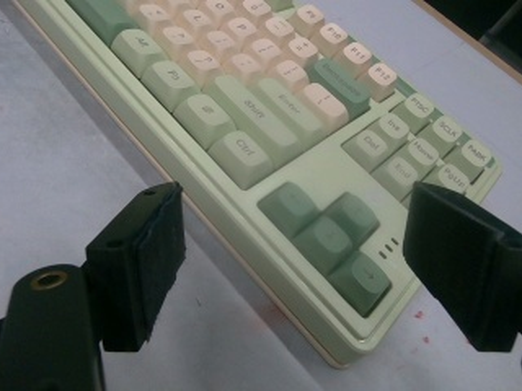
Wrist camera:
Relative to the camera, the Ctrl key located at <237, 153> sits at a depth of 140 millimeters.
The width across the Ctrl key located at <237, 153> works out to 23 millimeters.
